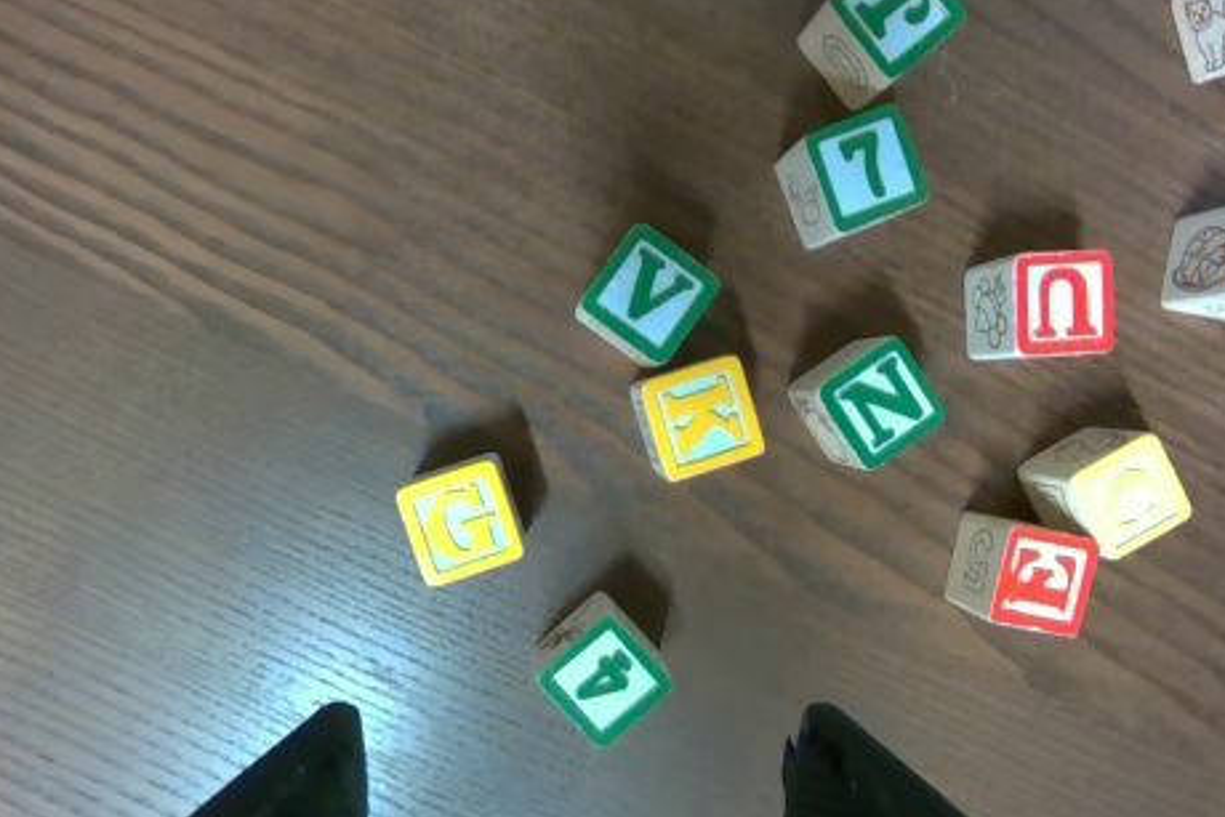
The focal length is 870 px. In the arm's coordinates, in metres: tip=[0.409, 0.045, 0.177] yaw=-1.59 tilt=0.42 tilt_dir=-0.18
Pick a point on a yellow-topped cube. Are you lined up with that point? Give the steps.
Yellow-topped cube: pixel (454, 504)
Going straight down, the gripper lands at: (528, 543)
Offset right in the image ~ -0.021 m
Offset up in the image ~ 0.012 m
Image right, in the arm's axes = (cos(yaw), sin(yaw)) = (cos(-1.59), sin(-1.59)) = (-0.019, -1.000)
Image up, in the arm's axes = (-sin(yaw), cos(yaw)) = (1.000, -0.019)
Move = offset right * image right + offset up * image up = -0.021 * (-0.019, -1.000) + 0.012 * (1.000, -0.019) = (0.012, 0.021) m
Target = tip + move = (0.409, 0.045) + (0.012, 0.021) = (0.421, 0.066) m
Length of the move = sqrt(0.012**2 + 0.021**2) = 0.024 m
Lined up (within 0.02 m)? 0.024 >= 0.02, so no
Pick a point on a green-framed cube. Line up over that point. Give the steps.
Green-framed cube: pixel (651, 296)
Going straight down, the gripper lands at: (528, 543)
Offset right in the image ~ 0.035 m
Offset up in the image ~ 0.071 m
Image right, in the arm's axes = (cos(yaw), sin(yaw)) = (cos(-1.59), sin(-1.59)) = (-0.019, -1.000)
Image up, in the arm's axes = (-sin(yaw), cos(yaw)) = (1.000, -0.019)
Move = offset right * image right + offset up * image up = 0.035 * (-0.019, -1.000) + 0.071 * (1.000, -0.019) = (0.070, -0.036) m
Target = tip + move = (0.409, 0.045) + (0.070, -0.036) = (0.479, 0.009) m
Length of the move = sqrt(0.070**2 + (-0.036)**2) = 0.079 m
Already lined up (within 0.02 m)? 0.079 >= 0.02, so no
